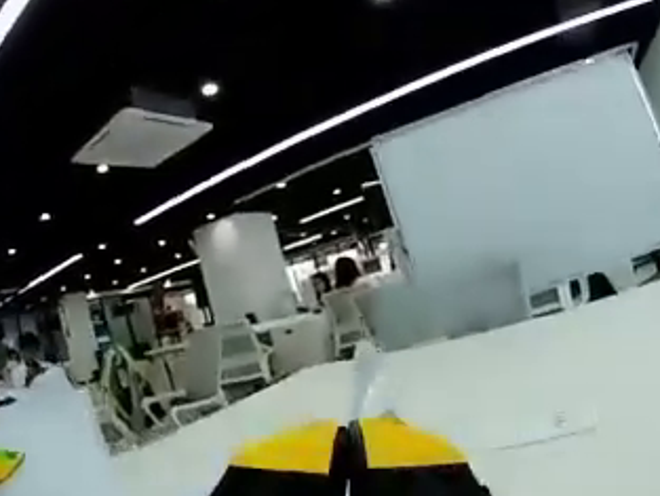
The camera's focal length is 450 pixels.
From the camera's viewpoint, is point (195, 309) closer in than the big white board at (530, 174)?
No.
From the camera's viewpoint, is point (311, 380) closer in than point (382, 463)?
No.
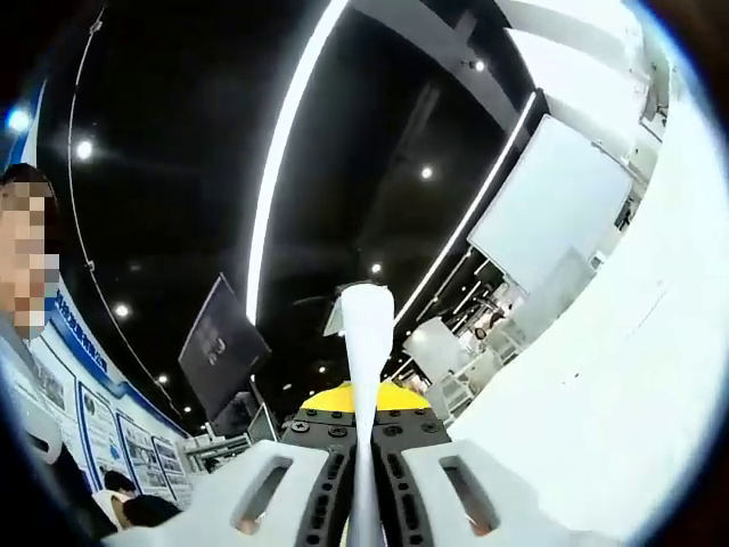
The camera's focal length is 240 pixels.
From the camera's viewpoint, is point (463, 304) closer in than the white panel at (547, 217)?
No.
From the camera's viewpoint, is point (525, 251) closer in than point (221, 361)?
No.
